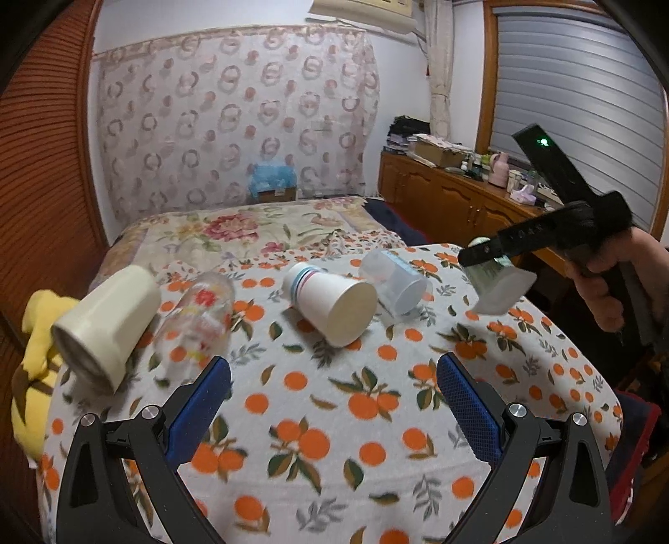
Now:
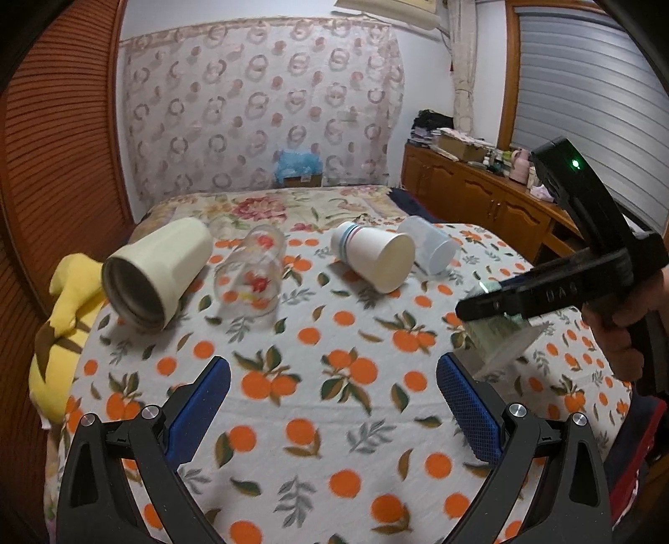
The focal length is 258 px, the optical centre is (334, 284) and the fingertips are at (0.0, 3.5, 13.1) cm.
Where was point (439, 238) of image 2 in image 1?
[406, 277]
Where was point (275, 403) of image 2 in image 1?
[223, 478]
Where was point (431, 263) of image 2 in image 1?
[397, 307]
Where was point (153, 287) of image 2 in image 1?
[93, 357]
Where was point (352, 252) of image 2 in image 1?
[303, 303]
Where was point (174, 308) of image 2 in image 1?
[122, 371]
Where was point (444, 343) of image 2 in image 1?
[408, 404]
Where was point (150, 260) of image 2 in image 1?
[89, 328]
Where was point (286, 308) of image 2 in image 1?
[234, 369]
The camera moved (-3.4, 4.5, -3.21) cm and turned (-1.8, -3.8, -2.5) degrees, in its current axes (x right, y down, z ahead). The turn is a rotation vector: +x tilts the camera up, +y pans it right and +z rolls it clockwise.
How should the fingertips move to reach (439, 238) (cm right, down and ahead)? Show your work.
In image 1: (406, 277)
Lens distortion: too large to triangulate
Estimated depth ≈ 29.7 cm
Right of the camera ≈ 13.0 cm
Down from the camera ≈ -5.7 cm
From the fingertips = (right, down, depth) − fingertips = (13.0, -5.7, 29.7) − (0.0, 3.5, 13.1) = (13.0, -9.2, 16.6) cm
Between the fingers? no
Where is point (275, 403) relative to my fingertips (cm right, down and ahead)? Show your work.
In image 1: (223, 478)
Lens distortion: too large to triangulate
Estimated depth ≈ 17.9 cm
Right of the camera ≈ -4.5 cm
Down from the camera ≈ 9.1 cm
From the fingertips = (right, down, depth) − fingertips = (-4.5, 9.1, 17.9) − (0.0, 3.5, 13.1) = (-4.5, 5.6, 4.8) cm
Between the fingers? no
